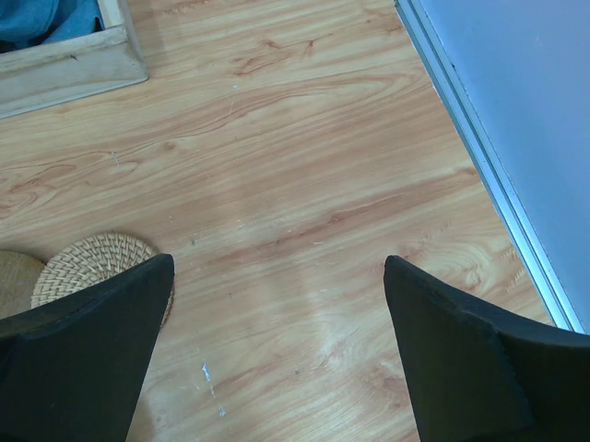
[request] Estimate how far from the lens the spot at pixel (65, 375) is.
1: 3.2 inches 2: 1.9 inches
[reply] 1: 3.2 inches
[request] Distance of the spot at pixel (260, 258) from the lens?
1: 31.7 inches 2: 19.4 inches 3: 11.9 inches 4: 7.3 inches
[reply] 3: 11.9 inches
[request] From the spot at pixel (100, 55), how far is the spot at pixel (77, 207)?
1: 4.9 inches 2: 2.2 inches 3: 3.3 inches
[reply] 1: 4.9 inches
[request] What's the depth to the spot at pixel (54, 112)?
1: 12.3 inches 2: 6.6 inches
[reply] 1: 12.3 inches
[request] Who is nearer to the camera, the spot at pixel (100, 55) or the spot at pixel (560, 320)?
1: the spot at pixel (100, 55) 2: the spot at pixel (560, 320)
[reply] 1: the spot at pixel (100, 55)
